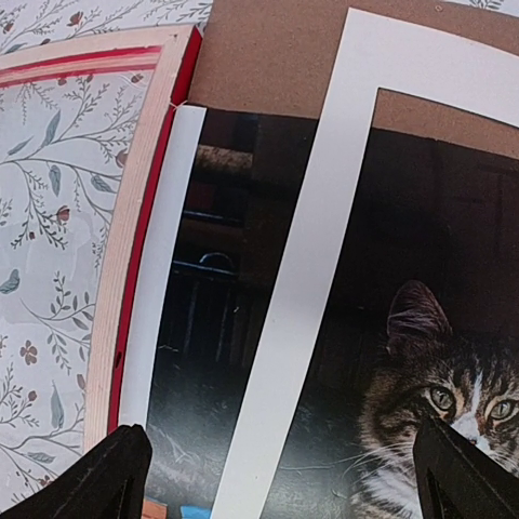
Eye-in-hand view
L/R offset from the gripper to the white strip at (175, 173) (metres; use signs: + is right): -0.052
Own-frame vertical TCP shift toward the white strip at (175, 173): up
range to the white strip at (175, 173) (metres): 0.182
distance, fingertips to the brown backing board at (266, 60) (metres): 0.184
